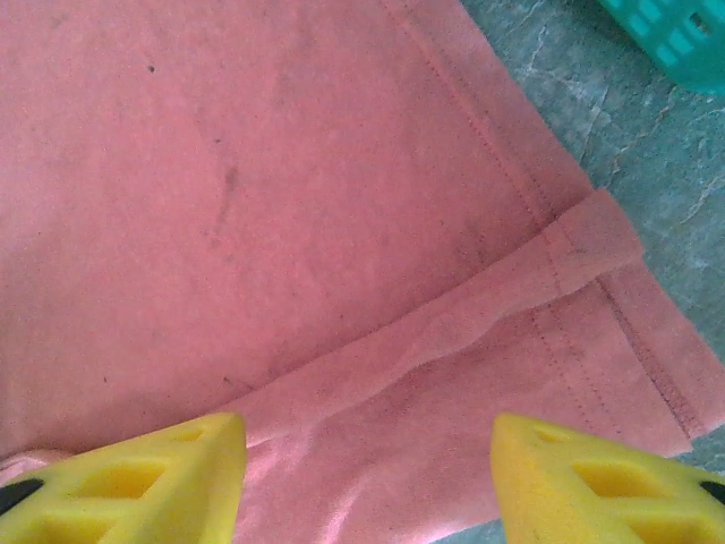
Prompt: checking depth order, pixel (700, 312) or pixel (104, 294) nearer the camera?
Response: Comparing pixel (700, 312) and pixel (104, 294), the smaller distance from the camera belongs to pixel (700, 312).

Prompt: please estimate depth for pixel (60, 152)
I need it in m.
Response: Pixel (60, 152) appears at a camera distance of 0.186 metres.

Prompt: Depth-wise, which is further back, pixel (445, 241) or pixel (145, 355)?
Response: When pixel (445, 241) and pixel (145, 355) are compared by camera distance, the farther is pixel (145, 355).

